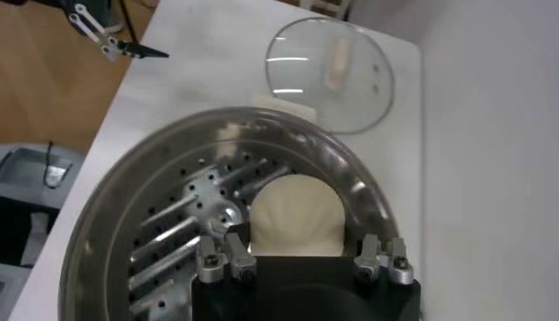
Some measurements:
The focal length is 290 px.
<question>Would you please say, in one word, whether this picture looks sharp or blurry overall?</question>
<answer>Blurry</answer>
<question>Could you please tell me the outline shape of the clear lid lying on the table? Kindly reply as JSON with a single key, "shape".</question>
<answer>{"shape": "round"}</answer>
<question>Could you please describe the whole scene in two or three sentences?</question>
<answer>A black gripper with metal fittings is positioned over a large metal pan with a perforated, ridged surface, where a pale, bun-like object sits. The pan is on a white table, with a clear lid lying beyond it. Part of another robotic arm or gripper is visible at the upper left, above a brown floor.</answer>
<question>Range to the spot at pixel x=440, y=51? Measure in centimetres. Leave out the unit.</question>
<answer>62.8</answer>
